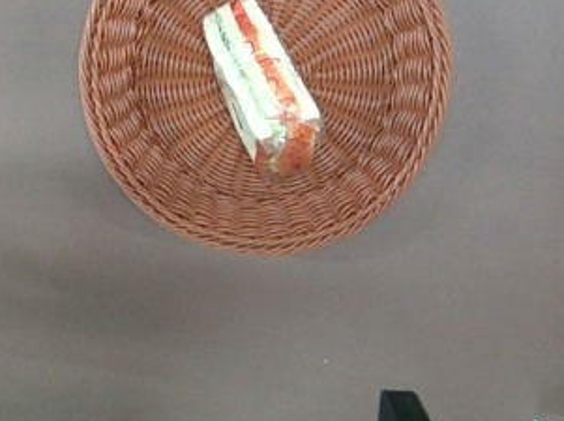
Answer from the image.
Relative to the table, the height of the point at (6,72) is 0.0 inches.
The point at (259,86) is 4.3 inches above the table.
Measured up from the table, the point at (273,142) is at 5.1 inches.
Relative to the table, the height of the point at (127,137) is 1.1 inches.
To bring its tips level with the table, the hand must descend 18.9 inches.
